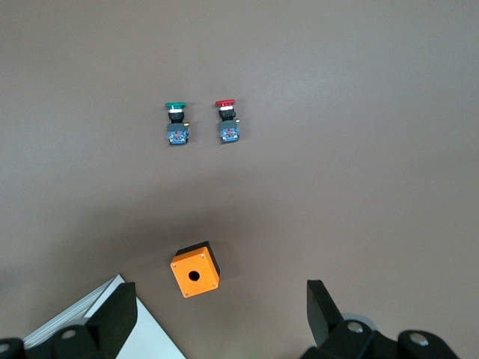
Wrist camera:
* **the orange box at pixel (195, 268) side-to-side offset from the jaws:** 2.9 in to the left
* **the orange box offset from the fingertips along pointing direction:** 15.0 in
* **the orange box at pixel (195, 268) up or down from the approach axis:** down
